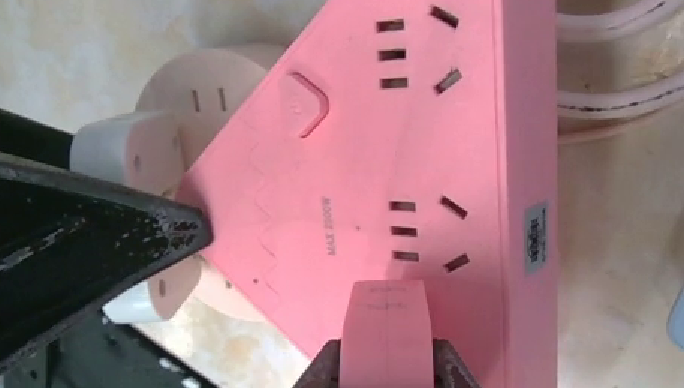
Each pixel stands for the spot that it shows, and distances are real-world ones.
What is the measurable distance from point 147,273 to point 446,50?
10.8 centimetres

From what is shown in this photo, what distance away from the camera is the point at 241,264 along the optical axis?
0.199m

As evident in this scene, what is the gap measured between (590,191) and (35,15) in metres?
0.264

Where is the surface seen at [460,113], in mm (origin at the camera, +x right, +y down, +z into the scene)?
(27, -18, 145)

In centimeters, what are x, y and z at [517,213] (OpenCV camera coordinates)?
(4.0, 0.4, 14.4)

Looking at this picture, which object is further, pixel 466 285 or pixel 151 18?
pixel 151 18

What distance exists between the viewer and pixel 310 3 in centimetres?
23.6

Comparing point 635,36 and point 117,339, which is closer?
point 635,36

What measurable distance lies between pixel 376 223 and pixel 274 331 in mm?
138

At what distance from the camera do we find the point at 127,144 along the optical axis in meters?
0.199

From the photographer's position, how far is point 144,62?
0.290 metres

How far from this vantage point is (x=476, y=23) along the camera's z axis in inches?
5.48

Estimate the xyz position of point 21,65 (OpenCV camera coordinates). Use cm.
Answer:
(-15.4, -6.1, 33.8)

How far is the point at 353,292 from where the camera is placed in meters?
0.135

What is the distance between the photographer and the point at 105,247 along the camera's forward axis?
186 millimetres

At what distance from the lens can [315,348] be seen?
7.39 inches

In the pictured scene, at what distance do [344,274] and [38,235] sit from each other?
8.0 cm

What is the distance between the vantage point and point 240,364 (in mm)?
305

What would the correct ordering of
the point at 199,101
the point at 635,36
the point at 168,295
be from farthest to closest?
the point at 199,101 → the point at 168,295 → the point at 635,36

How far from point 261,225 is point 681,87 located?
4.87 inches

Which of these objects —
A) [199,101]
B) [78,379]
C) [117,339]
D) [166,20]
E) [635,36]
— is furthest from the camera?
[78,379]

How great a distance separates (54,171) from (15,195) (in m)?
0.011

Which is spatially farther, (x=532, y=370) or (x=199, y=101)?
(x=199, y=101)
